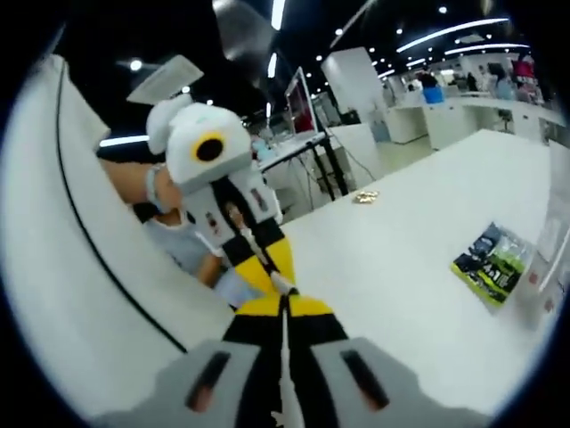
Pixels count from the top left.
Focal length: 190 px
Of the point at x=286, y=246 and the point at x=274, y=65, which has the smaller depth?
=> the point at x=286, y=246
How far is the point at x=289, y=96 from me, looking through this camera (mm)? A rough figure will do.
=> 710 mm
Verify: the point at x=224, y=232 has smaller depth from the camera than the point at x=351, y=229. Write 1 for yes and 0 for no.
=> 1
